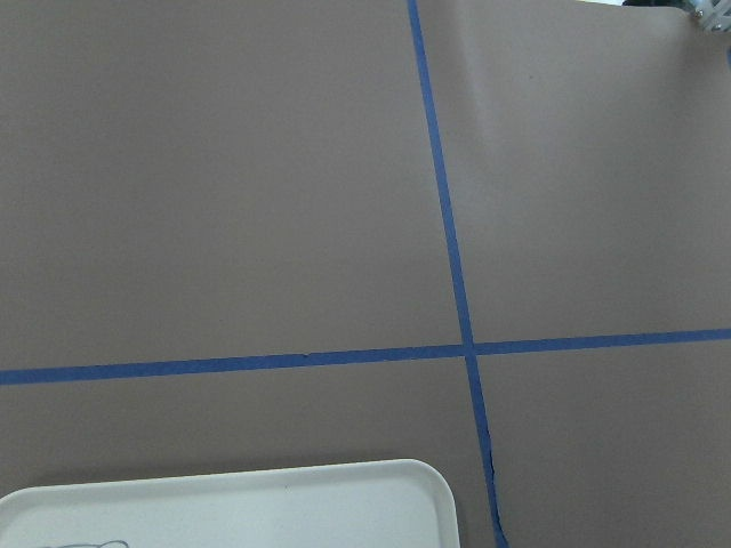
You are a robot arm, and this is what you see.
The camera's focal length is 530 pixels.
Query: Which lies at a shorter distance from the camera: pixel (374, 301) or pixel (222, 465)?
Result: Pixel (222, 465).
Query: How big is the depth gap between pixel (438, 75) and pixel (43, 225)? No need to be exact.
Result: Roughly 5 inches.
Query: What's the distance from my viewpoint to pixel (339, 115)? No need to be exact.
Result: Roughly 19 inches.
